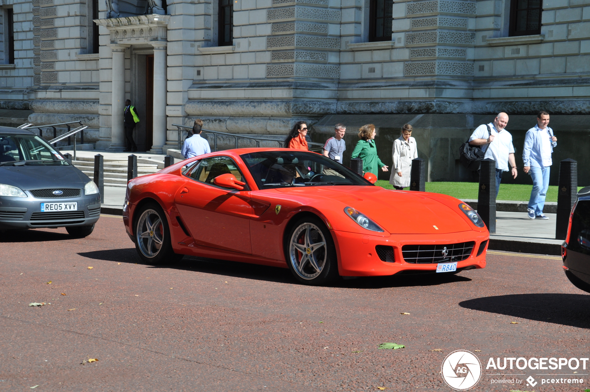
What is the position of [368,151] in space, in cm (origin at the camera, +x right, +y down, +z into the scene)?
(124, -76, 1345)

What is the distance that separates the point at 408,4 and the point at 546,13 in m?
3.53

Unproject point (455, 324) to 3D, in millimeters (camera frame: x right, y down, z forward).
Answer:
(1172, 936, 5770)

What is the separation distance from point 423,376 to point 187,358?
4.76 ft

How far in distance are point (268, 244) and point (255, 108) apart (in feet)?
51.9

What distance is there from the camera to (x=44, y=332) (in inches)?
221

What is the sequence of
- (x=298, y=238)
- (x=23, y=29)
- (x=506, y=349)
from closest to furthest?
(x=506, y=349) < (x=298, y=238) < (x=23, y=29)

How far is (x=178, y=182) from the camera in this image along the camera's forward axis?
877cm

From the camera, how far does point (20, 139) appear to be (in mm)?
12070

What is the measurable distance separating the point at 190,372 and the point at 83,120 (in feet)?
86.4

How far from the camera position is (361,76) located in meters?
22.4

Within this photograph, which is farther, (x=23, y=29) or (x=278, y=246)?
(x=23, y=29)

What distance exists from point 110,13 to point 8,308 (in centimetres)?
2267

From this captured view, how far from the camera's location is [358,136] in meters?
21.3

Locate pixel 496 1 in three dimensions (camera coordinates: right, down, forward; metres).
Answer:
(5.16, -4.96, 20.25)

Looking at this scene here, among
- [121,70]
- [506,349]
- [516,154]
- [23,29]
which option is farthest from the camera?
[23,29]

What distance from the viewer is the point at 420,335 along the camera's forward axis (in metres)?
5.44

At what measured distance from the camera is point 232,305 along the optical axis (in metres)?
6.47

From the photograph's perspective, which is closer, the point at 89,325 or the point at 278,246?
the point at 89,325

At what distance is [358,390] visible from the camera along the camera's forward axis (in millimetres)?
4258

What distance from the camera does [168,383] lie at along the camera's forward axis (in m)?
4.40

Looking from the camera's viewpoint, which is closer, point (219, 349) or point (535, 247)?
point (219, 349)

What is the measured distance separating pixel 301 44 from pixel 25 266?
14.9m
